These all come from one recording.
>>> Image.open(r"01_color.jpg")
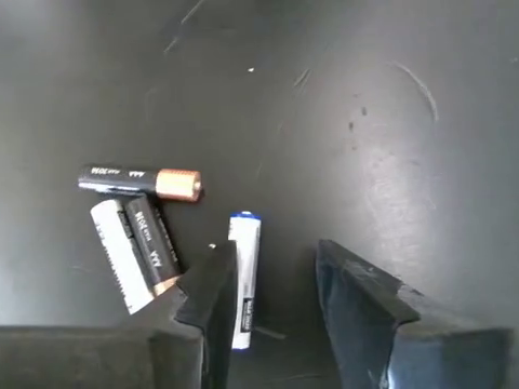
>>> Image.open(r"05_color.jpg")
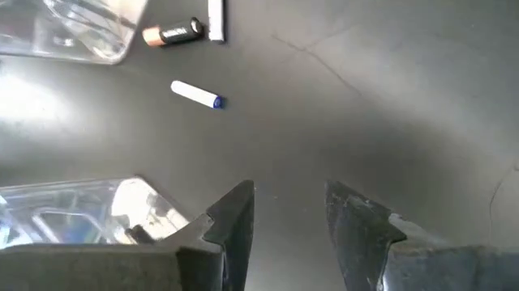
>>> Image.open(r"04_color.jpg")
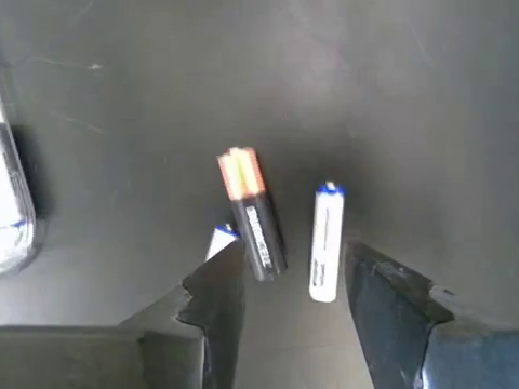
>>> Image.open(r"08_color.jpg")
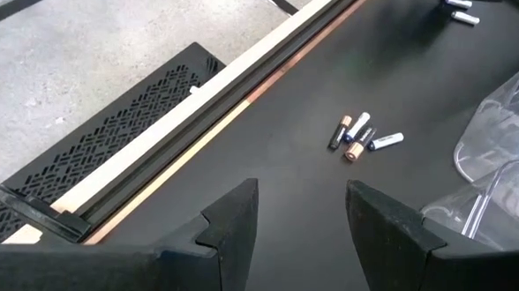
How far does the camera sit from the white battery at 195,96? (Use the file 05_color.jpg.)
20.5 cm
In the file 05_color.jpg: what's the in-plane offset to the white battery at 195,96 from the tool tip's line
left: 6.3 cm, up: 2.1 cm
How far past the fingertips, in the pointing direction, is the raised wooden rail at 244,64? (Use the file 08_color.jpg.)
24.3 cm
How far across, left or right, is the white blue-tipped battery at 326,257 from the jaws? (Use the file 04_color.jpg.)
right: 1.5 cm
